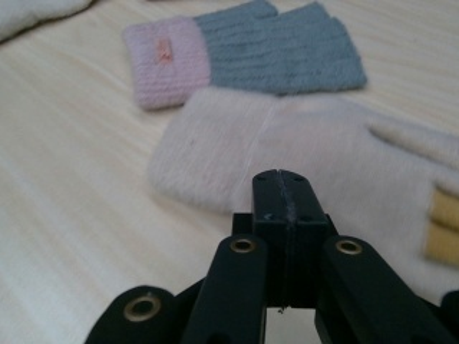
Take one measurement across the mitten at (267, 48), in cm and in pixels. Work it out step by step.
True size ≈ 14.7 cm
Edge pixels: (132, 62), (349, 40)
Size in pixels = √((349 - 132)² + (62 - 40)²) = 218 px
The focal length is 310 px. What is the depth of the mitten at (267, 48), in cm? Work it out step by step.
Depth = focal length · true size / size in pixels = 310 · 14.7 / 218 = 20.9 cm
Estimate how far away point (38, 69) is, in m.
0.23
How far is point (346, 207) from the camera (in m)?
0.15
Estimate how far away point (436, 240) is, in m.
0.13
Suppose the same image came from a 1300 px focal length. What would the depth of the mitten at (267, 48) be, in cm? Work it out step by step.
Depth = focal length · true size / size in pixels = 1300 · 14.7 / 218 = 87.7 cm
